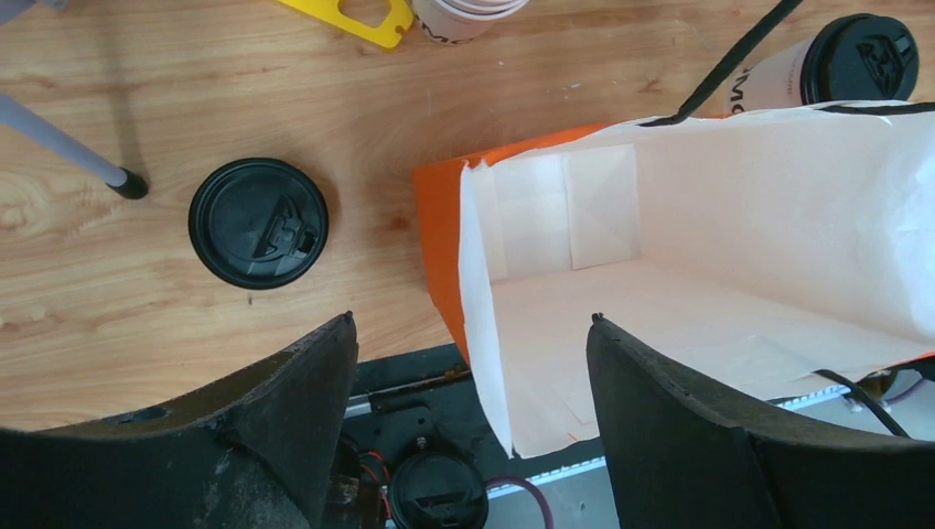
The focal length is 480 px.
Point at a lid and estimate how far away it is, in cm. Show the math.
Pixel: (258, 214)
Endpoints: (189, 224), (326, 224)
Apparent size = 326 - 189 = 137 px
Real size ≈ 9.2 cm
Distance from the camera = focal length * real size / apparent size = 480 * 9.2 / 137 = 32.2 cm
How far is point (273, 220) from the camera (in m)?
0.345
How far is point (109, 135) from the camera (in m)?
0.353
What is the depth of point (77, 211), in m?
0.356
